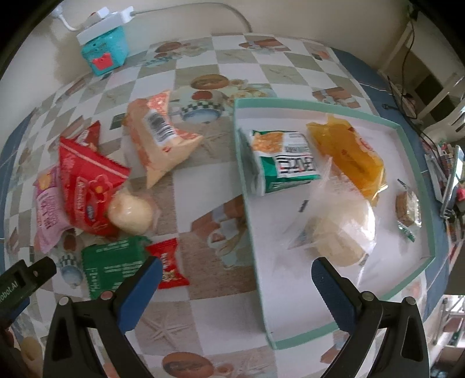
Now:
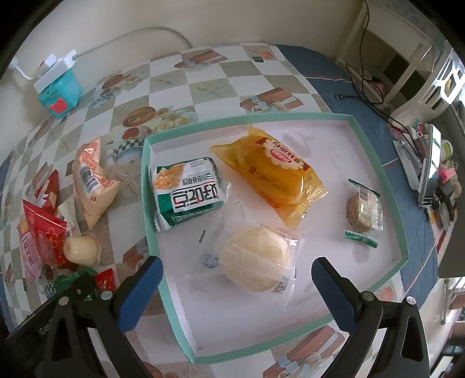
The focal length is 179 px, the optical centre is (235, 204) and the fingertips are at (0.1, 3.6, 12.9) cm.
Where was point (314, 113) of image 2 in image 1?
[375, 117]
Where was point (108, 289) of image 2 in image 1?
[167, 265]
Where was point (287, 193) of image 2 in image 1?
[369, 179]
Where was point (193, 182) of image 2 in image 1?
[294, 152]
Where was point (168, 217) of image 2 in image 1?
[267, 182]
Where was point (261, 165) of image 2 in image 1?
[351, 150]
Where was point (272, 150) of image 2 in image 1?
[360, 138]
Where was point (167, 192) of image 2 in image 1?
[269, 156]
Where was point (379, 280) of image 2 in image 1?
[411, 274]
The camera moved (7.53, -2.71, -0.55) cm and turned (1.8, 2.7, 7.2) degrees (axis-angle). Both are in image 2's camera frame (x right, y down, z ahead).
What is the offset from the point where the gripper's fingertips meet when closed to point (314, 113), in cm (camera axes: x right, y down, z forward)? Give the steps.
In image 1: (375, 117)
Lens distortion: too large to triangulate
Depth by eye ≈ 19.7 cm
Right of the camera ≈ 10.4 cm
Down from the camera ≈ -12.0 cm
Offset = (right, down, depth) - fingertips = (10.4, -12.0, 19.7) - (0.1, 3.6, 12.9) = (10.3, -15.6, 6.8) cm
Between the fingers? no
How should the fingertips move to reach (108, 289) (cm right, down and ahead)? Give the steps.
In image 1: (167, 265)
Lens distortion: too large to triangulate
Depth by eye ≈ 13.2 cm
Right of the camera ≈ -12.9 cm
Down from the camera ≈ 8.6 cm
Offset = (right, down, depth) - fingertips = (-12.9, 8.6, 13.2) - (0.1, 3.6, 12.9) = (-13.0, 5.0, 0.3) cm
Between the fingers? no
